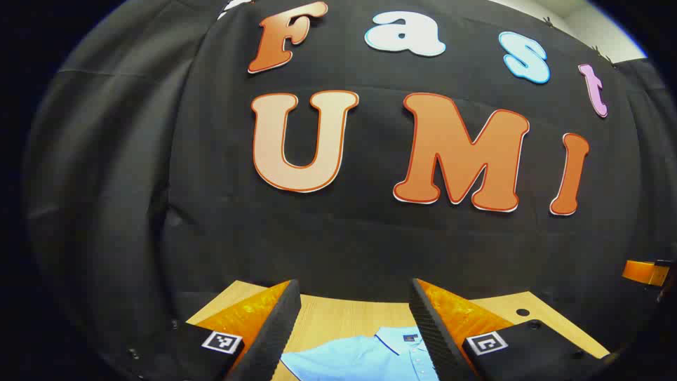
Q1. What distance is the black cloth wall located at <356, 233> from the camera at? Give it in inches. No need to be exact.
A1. Roughly 23 in

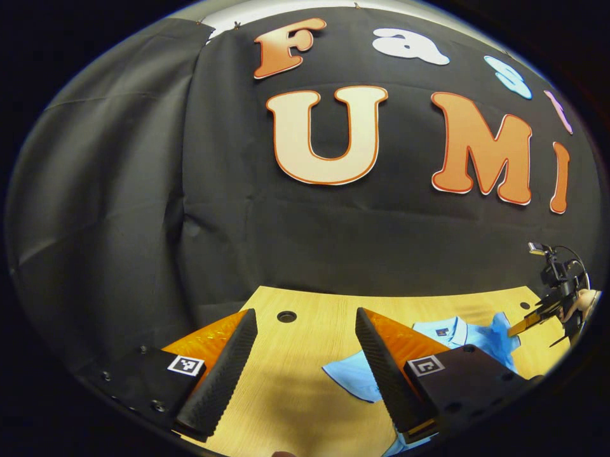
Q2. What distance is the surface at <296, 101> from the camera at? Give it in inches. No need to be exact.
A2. Roughly 18 in

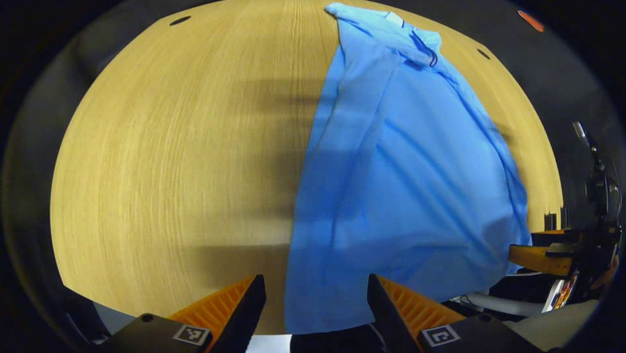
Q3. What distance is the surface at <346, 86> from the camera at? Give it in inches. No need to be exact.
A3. Roughly 9 in

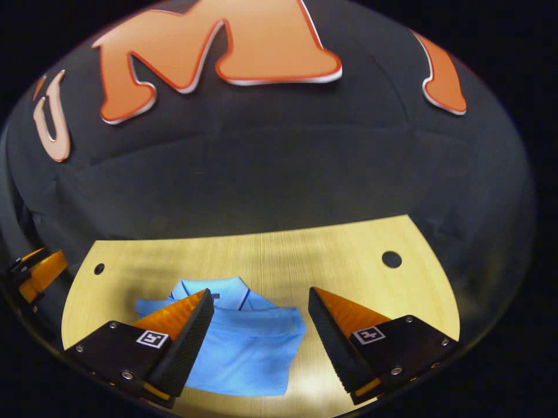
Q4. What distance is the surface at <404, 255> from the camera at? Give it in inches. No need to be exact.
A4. Roughly 15 in

